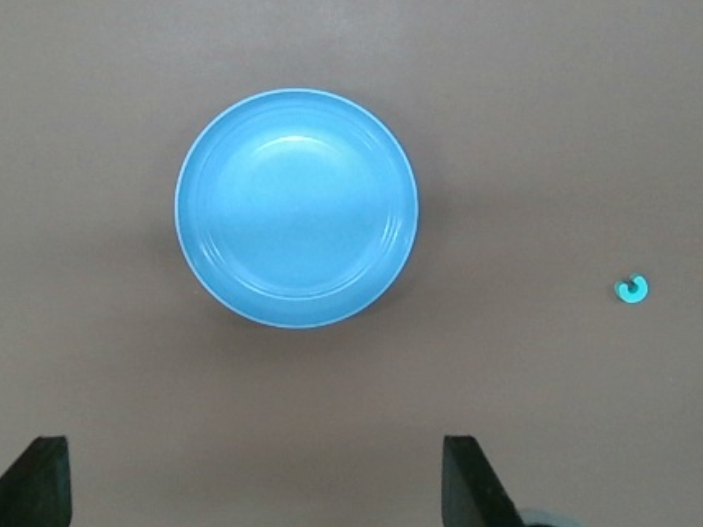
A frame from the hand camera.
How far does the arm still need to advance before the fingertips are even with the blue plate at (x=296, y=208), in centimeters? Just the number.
36.7
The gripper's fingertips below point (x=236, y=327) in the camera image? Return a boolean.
True
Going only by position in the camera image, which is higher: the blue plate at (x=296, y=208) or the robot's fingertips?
The blue plate at (x=296, y=208)
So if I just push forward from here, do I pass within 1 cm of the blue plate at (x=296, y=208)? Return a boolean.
False
